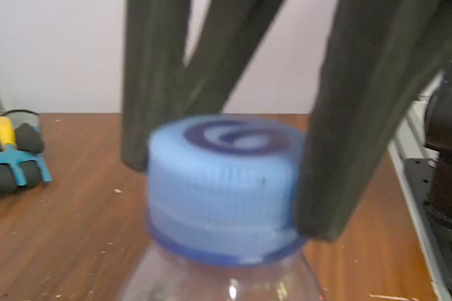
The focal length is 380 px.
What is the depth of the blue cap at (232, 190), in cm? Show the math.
Actual size ~ 2.7 cm
Endpoints: (147, 191), (295, 190)
Size in the image = sqrt((295 - 147)**2 + (191 - 190)**2) = 148 px
Depth = focal length * actual size / size in the image = 380 * 2.7 / 148 = 6.9 cm
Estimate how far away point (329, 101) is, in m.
0.06
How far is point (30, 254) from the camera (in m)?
0.39
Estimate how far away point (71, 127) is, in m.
0.65
